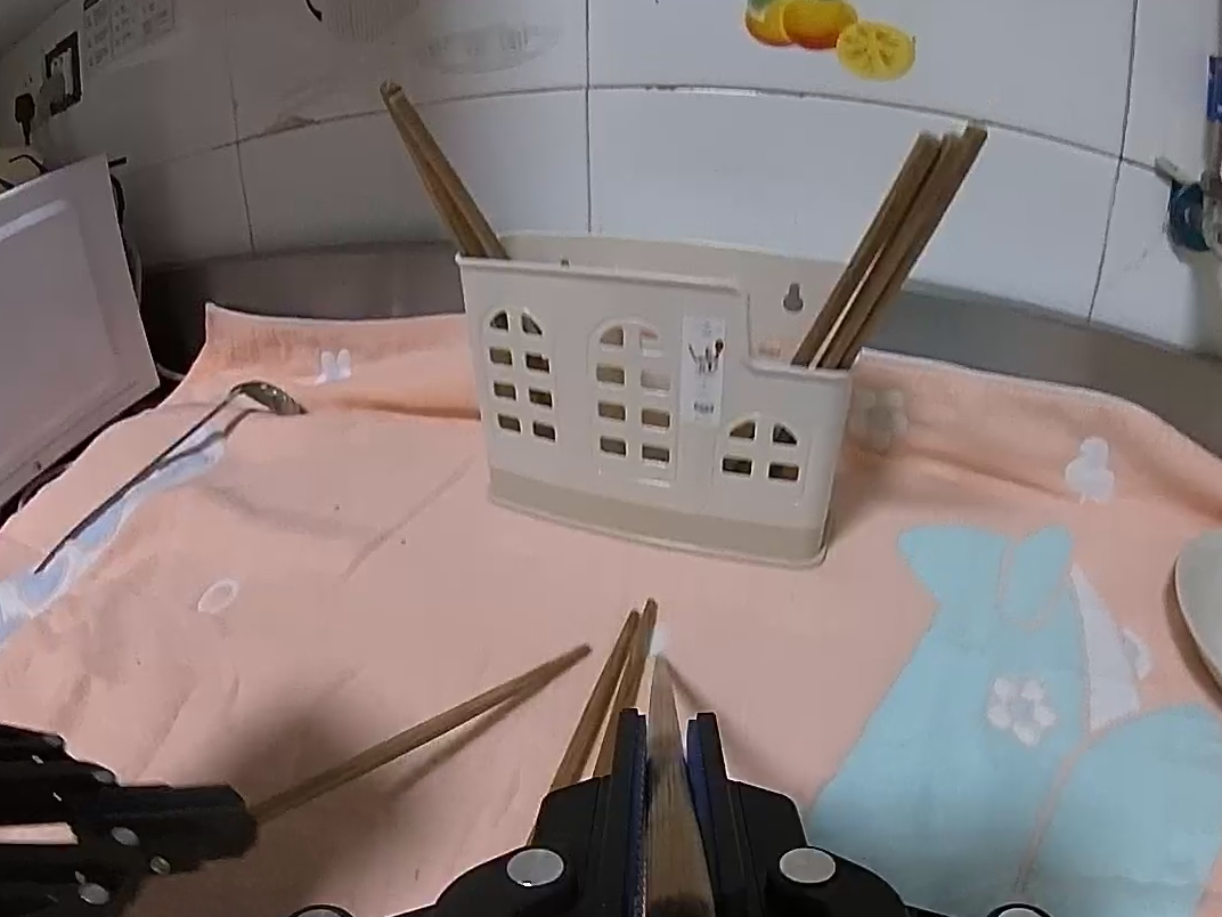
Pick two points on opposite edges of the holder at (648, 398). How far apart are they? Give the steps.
Physical size ~ 15.6 cm
Edge pixels: (628, 536), (665, 242)
Size in the image = sqrt((665 - 628)**2 + (536 - 242)**2) = 296 px
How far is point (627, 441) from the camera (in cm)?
34.0
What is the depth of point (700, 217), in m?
0.410
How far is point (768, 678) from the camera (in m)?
0.297
